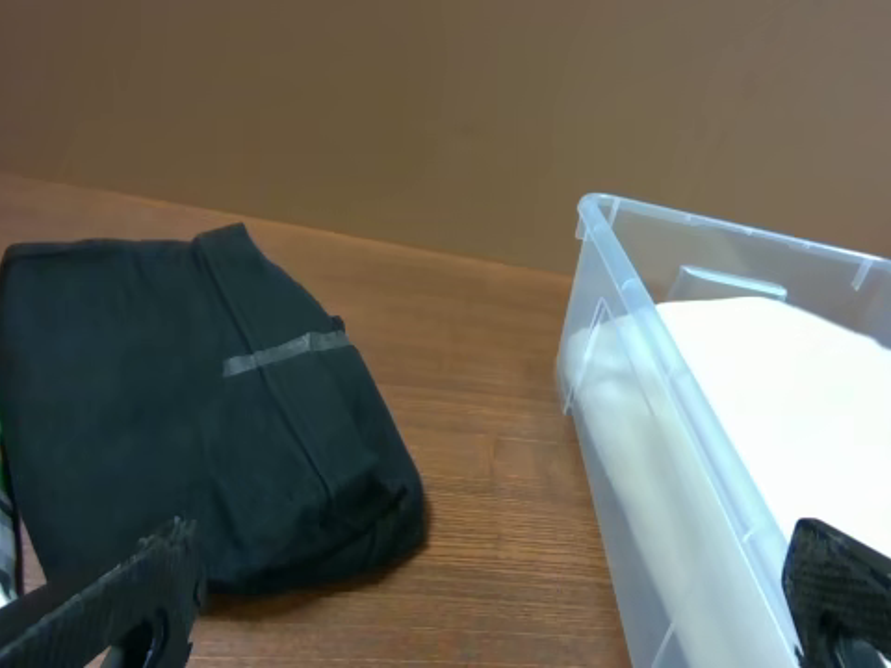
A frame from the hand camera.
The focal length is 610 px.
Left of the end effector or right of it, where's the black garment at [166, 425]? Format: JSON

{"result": "left"}

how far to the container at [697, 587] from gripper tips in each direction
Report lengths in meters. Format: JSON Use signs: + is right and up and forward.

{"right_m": 0.069, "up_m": -0.097, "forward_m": 0.077}

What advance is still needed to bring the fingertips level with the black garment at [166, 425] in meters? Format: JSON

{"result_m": 0.160}

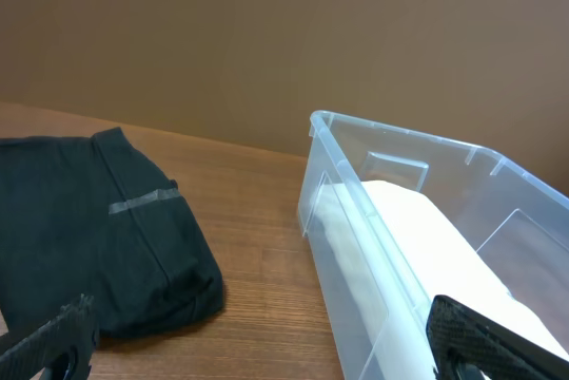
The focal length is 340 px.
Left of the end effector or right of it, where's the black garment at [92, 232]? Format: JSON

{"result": "left"}

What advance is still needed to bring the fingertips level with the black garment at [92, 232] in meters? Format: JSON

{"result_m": 0.173}

